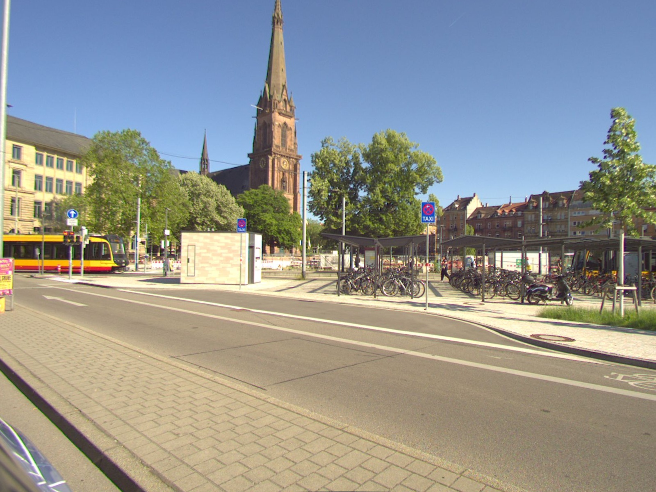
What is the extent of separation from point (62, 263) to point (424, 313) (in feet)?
119

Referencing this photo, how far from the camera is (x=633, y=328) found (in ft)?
30.6

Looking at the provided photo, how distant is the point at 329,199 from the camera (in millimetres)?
64370

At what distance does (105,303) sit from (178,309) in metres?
3.09

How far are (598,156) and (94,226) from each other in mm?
69837

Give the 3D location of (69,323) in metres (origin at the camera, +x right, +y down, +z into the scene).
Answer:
(-5.15, 1.51, 8.45)

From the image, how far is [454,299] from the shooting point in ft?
54.3

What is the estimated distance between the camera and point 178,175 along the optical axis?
246ft

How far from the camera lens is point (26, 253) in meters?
40.3

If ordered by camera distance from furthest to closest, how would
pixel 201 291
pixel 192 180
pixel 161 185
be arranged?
pixel 192 180
pixel 161 185
pixel 201 291

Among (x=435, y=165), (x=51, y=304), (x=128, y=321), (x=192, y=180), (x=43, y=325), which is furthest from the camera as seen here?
(x=192, y=180)

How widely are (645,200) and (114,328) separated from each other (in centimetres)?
1353

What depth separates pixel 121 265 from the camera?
36.4m

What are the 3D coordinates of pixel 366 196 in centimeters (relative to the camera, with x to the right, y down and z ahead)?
(583, -725, 6101)

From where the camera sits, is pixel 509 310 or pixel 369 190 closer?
pixel 509 310

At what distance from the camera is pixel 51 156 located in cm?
7342

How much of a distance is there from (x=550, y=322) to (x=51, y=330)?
36.0ft

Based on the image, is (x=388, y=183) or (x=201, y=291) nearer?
(x=201, y=291)

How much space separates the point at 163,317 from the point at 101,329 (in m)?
2.15

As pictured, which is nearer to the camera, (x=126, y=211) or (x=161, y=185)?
(x=126, y=211)

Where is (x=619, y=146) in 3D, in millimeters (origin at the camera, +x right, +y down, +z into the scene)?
(8250, -2746, 11157)

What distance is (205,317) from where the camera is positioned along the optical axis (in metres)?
10.7

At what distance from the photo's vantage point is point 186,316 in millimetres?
10861
